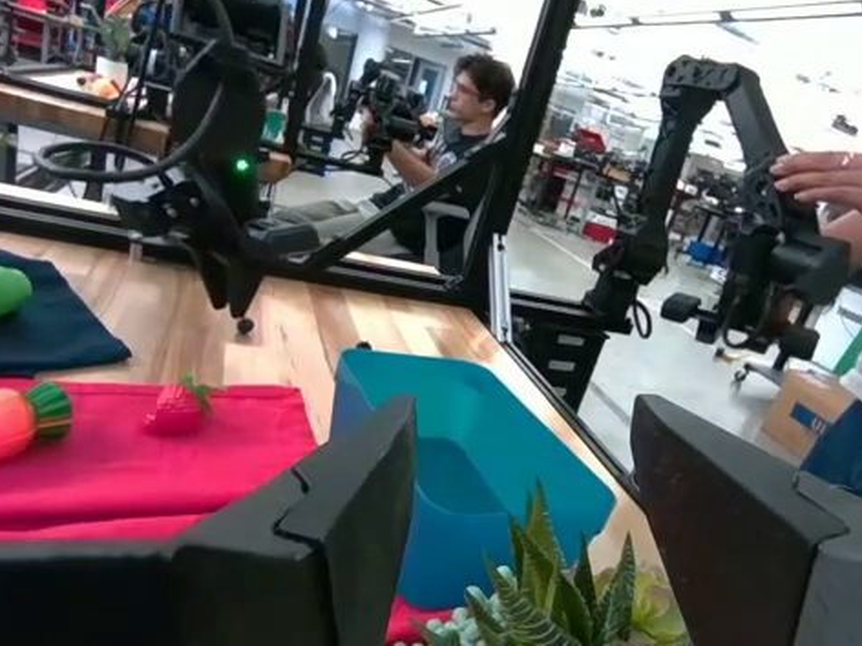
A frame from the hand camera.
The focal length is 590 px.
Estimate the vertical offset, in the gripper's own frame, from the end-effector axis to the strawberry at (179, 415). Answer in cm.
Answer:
13.4 cm down.
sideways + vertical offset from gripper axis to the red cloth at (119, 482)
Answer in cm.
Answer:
21.3 cm to the left; 14.0 cm down.
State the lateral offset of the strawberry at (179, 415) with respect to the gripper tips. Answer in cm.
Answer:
21.0 cm to the left.
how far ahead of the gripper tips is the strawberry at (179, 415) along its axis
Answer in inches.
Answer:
9.7 in.
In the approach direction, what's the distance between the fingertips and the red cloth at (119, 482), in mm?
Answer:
180 mm.
